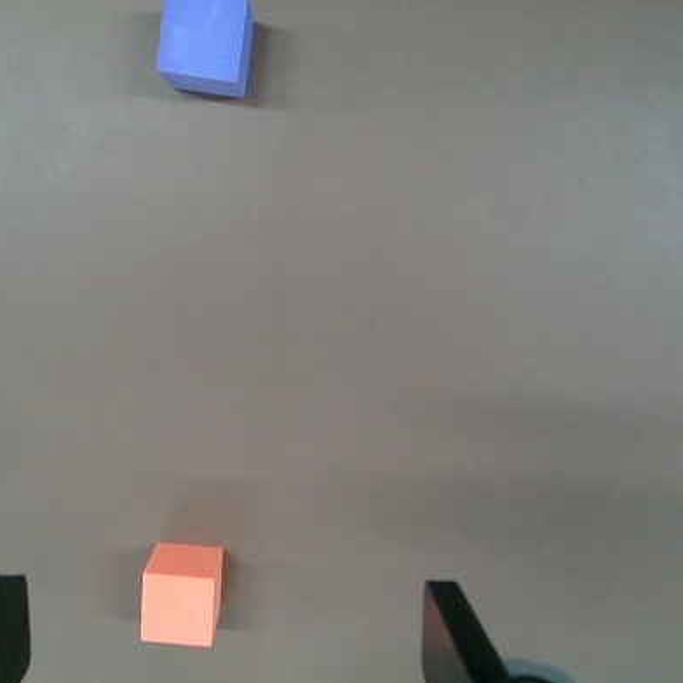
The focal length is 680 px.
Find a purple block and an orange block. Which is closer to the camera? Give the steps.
Purple block: at (204, 40), depth ≈ 48.2 cm
Orange block: at (182, 593), depth ≈ 55.7 cm
Depths: 48.2 < 55.7
Answer: purple block
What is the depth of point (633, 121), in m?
0.54
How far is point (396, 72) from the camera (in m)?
0.54
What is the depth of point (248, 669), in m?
0.63
